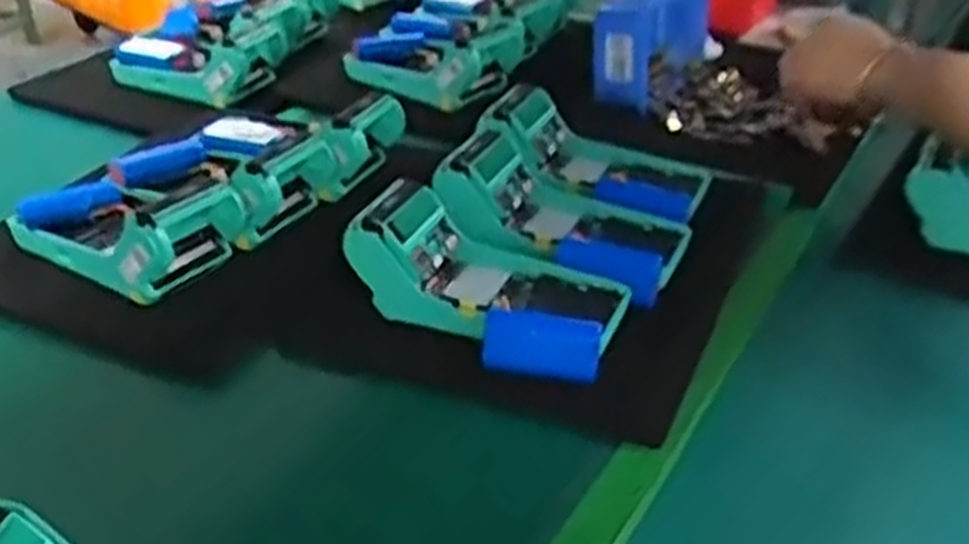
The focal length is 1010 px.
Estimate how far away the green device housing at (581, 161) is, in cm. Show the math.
Edges: (488, 107), (696, 211)
Real size ≈ 17.5 cm
Apparent size = sqrt((696 - 488)^2 + (211 - 107)^2) = 233 px
Distance = focal length * real size / apparent size = 1010 * 17.5 / 233 = 75.9 cm
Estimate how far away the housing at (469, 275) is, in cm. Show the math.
Edges: (350, 221), (603, 350)
Real size ≈ 17.6 cm
Apparent size = sqrt((603 - 350)^2 + (350 - 221)^2) = 284 px
Distance = focal length * real size / apparent size = 1010 * 17.6 / 284 = 62.6 cm
